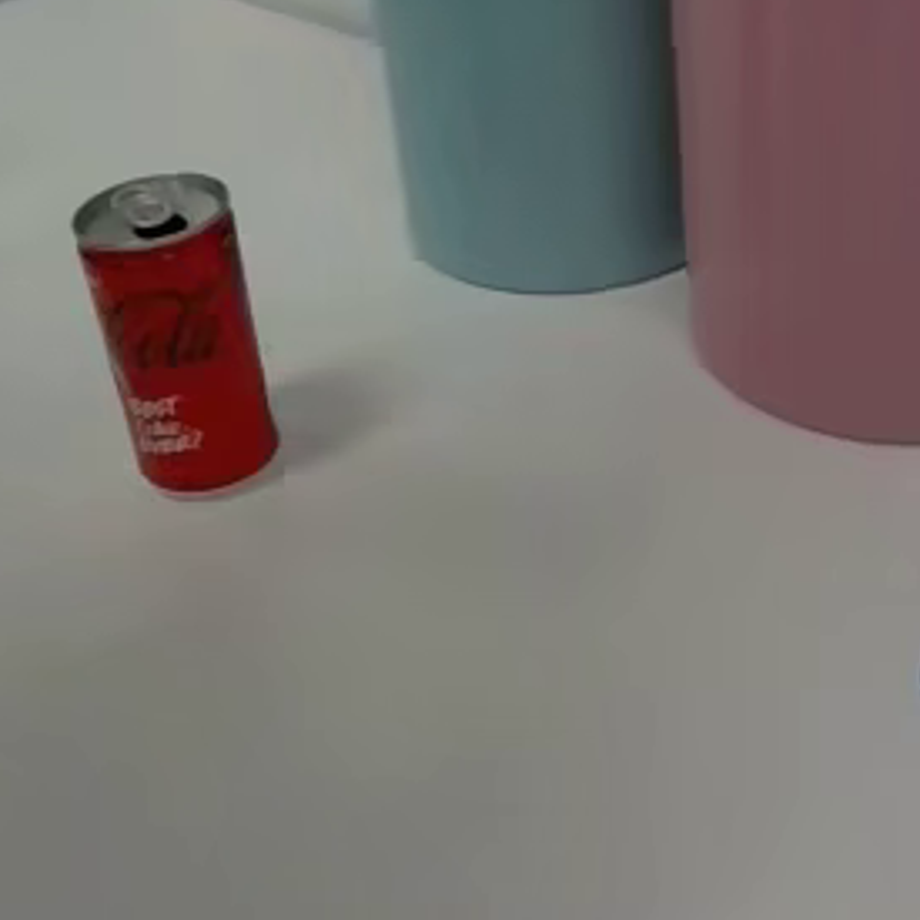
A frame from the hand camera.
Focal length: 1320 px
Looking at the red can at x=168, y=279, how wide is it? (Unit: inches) About 1.9 in.
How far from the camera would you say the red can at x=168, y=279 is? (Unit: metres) That's 0.418 m.
